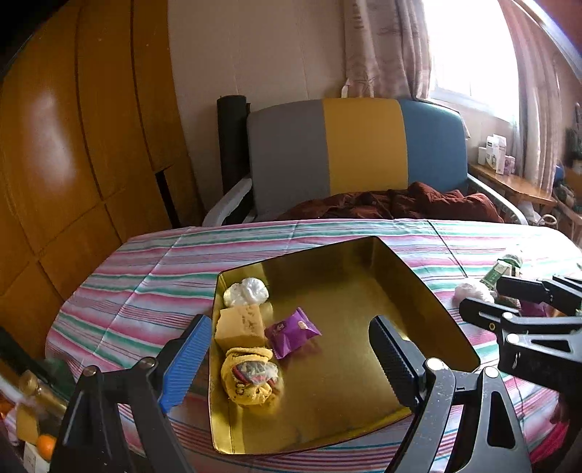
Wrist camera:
> Could you estimate how far the spot at pixel (414, 302) is from the camera?
around 0.273 meters
> does the spot at pixel (466, 186) sit closer to the lens than the spot at pixel (377, 281) does
(Y/N)
N
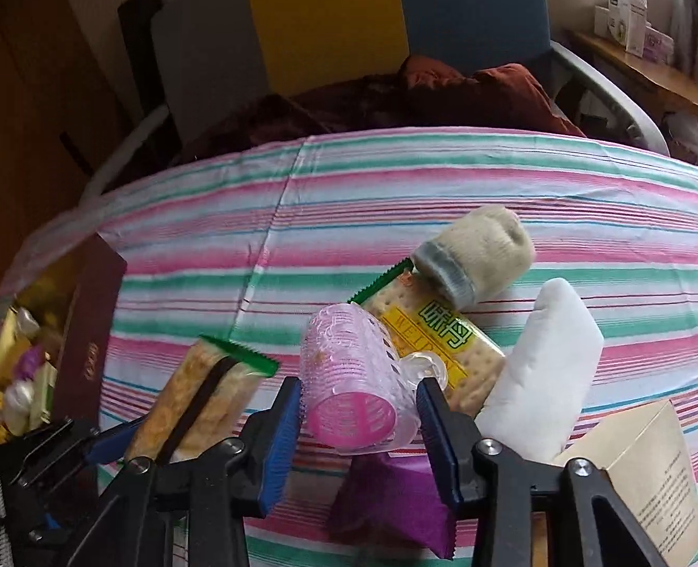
> Could you estimate how far the spot at pixel (419, 206) is from the camera?
around 0.237 meters
> does the spot at pixel (470, 91) sit closer to the lens than the spot at pixel (131, 99) does
(Y/N)
Y
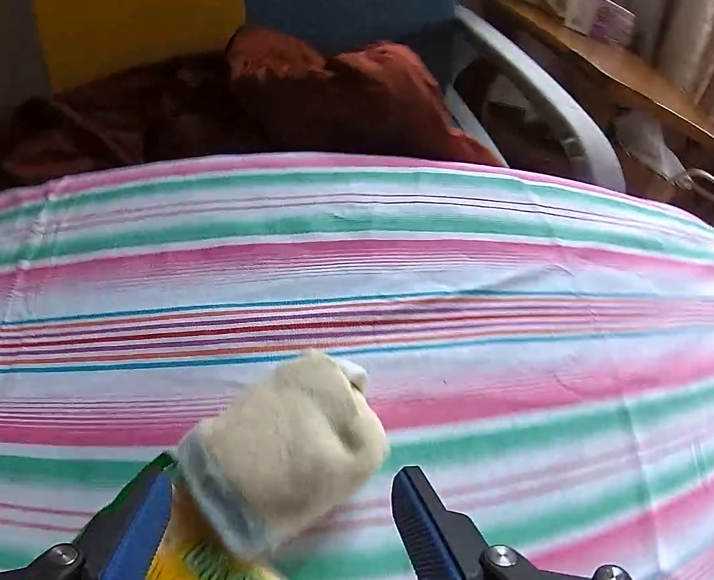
> Could you estimate how far the spot at pixel (518, 318) is from the camera?
around 0.210 meters
> does the spot at pixel (2, 282) sit closer to the lens than the spot at pixel (540, 190) does
(Y/N)
Y
